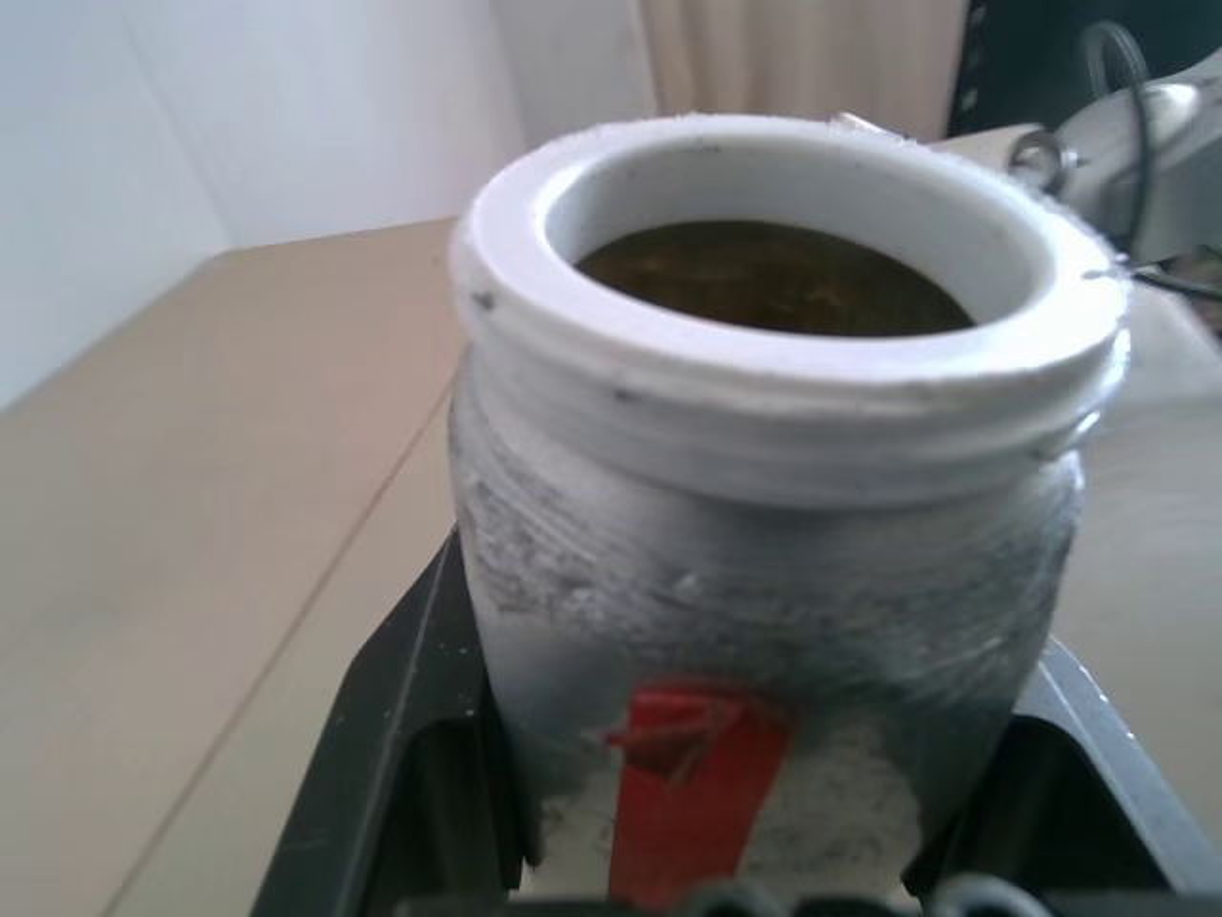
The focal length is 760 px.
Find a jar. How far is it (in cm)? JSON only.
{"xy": [795, 583], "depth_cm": 5.3}
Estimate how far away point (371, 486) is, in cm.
39.8
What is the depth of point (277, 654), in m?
0.313
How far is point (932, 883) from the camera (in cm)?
6.7
